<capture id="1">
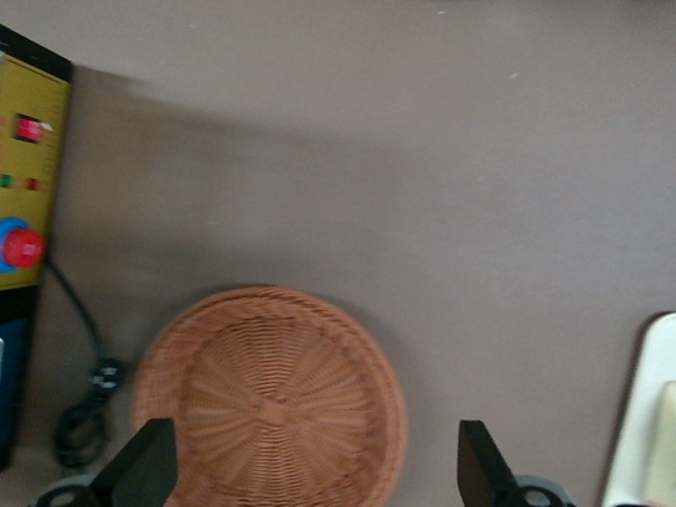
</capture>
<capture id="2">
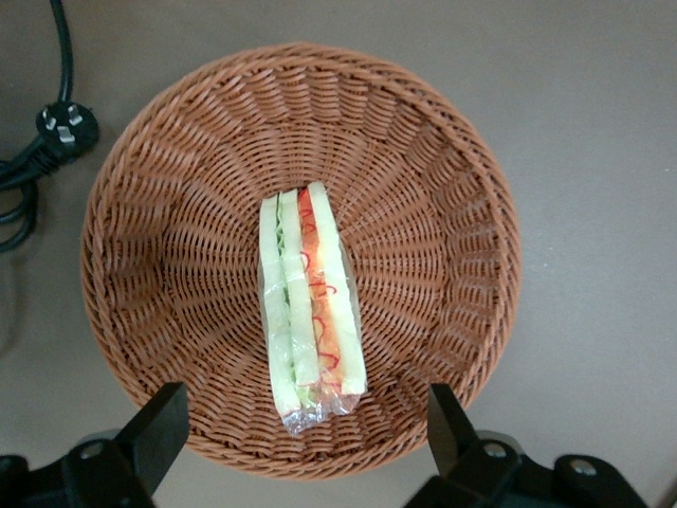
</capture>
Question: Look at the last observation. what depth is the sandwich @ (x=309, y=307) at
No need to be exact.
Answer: The sandwich @ (x=309, y=307) sits about 23 cm away.

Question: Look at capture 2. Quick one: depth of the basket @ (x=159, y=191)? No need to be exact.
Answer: Close to 29 cm.

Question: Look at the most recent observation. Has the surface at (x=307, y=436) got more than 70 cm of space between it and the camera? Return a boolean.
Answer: false

